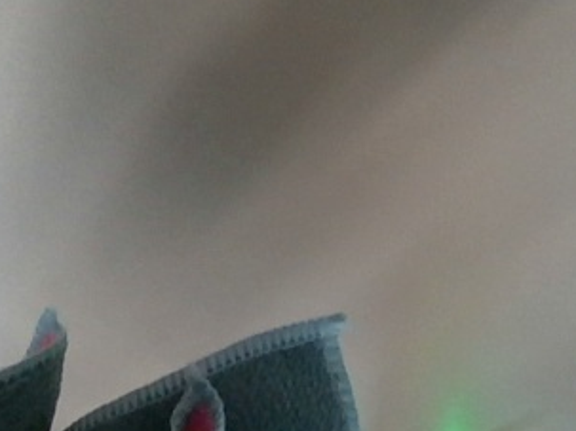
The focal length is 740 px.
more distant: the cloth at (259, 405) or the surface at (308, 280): the surface at (308, 280)
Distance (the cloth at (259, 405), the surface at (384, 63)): 0.265 metres
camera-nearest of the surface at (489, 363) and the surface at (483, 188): the surface at (483, 188)
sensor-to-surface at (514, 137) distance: 0.442 metres
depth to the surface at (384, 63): 0.410 metres
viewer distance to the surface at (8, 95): 0.449 metres
